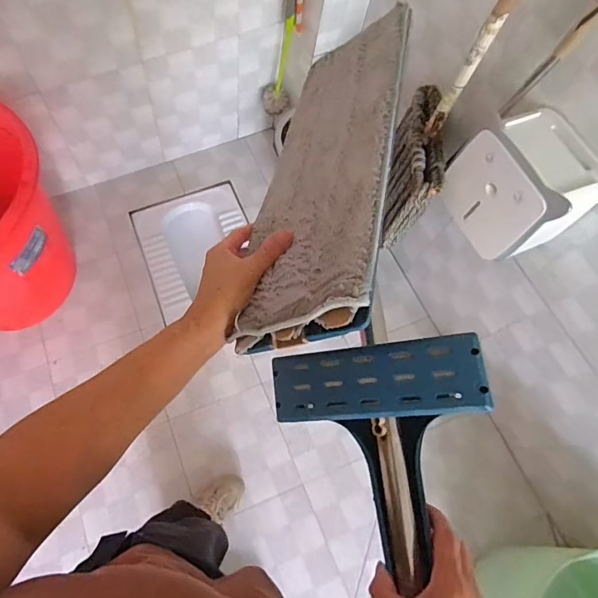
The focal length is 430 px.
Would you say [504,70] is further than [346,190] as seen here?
Yes

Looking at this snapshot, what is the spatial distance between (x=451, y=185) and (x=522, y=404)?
0.654 m

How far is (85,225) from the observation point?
138.2 cm

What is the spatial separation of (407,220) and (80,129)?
39.67 inches

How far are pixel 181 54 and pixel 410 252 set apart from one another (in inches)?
35.42

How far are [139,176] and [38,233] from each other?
1.756 ft

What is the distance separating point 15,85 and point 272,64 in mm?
744

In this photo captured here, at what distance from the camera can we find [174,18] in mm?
1069

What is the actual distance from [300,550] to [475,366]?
1059mm

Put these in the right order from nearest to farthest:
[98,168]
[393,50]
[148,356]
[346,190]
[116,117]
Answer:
[148,356], [346,190], [393,50], [116,117], [98,168]

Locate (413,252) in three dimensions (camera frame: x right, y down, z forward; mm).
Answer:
(333, -145, 1388)

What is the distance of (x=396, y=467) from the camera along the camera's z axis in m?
0.400

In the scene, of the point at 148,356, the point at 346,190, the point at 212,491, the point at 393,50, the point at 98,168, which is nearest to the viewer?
the point at 148,356

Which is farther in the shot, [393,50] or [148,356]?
[393,50]

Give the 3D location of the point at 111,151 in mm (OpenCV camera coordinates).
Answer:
(-652, -511, 1386)

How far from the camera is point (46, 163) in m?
1.265

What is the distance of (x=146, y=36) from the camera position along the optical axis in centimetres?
106.4

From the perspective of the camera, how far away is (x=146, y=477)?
3.865ft

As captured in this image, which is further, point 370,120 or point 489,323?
point 489,323

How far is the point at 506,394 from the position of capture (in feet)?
4.266

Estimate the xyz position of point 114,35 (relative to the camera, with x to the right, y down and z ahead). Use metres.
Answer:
(-0.472, -0.673, 1.009)

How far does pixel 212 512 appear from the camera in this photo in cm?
108.5

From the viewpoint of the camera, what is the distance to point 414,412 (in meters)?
0.363
